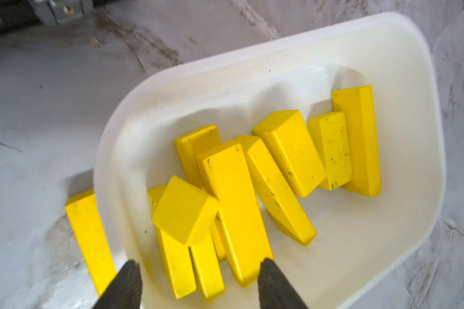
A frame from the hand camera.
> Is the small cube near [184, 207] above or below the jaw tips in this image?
The small cube near [184, 207] appears above the jaw tips in the image.
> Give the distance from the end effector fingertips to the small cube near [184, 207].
Estimated at 45 mm.
